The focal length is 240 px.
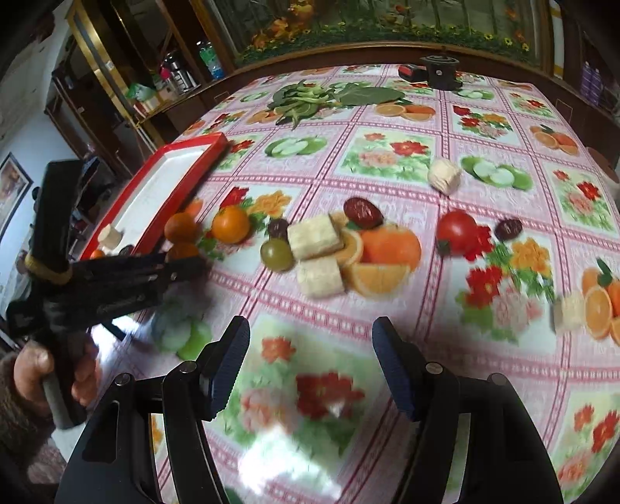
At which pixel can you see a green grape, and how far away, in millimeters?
[276,254], 172 millimeters

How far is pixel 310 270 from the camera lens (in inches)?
5.92

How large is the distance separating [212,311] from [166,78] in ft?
6.848

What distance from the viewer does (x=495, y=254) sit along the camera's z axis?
0.454 feet

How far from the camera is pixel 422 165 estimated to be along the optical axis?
0.204m

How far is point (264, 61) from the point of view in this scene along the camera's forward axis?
995 millimetres

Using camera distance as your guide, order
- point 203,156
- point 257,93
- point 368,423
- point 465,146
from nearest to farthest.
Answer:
point 368,423
point 465,146
point 203,156
point 257,93

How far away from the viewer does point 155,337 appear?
0.602ft

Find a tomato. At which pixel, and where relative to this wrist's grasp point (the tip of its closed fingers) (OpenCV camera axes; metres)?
[457,227], offset (0.097, -0.057, 0.004)

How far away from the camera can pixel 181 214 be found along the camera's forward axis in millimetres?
222

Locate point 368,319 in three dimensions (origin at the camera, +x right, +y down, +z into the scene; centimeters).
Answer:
(3.9, 3.9, 14.7)

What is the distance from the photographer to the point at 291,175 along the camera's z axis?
246 mm

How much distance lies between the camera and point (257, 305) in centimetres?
17.4

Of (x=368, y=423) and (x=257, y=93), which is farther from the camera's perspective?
(x=257, y=93)

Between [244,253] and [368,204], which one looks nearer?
[368,204]

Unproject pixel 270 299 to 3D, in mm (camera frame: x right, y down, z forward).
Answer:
(-28, 31, 174)

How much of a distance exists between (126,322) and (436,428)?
289 mm

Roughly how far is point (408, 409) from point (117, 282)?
16.4 cm

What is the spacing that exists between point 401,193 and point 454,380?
16.7 centimetres
